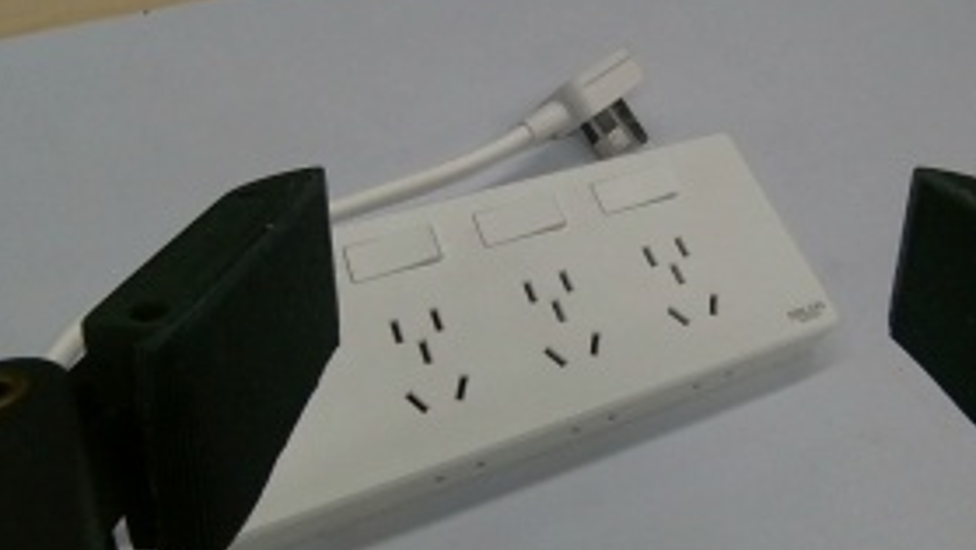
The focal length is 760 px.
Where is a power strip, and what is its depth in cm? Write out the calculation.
Position in the image: (557, 303)
Edges: (439, 206), (529, 453)
Size in the image = sqrt((529 - 439)^2 + (453 - 206)^2) = 263 px
Actual size: about 8.6 cm
Distance from the camera = focal length * actual size / size in the image = 760 * 8.6 / 263 = 24.9 cm
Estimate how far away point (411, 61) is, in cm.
32.5
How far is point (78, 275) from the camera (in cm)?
25.4
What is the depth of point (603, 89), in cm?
28.9
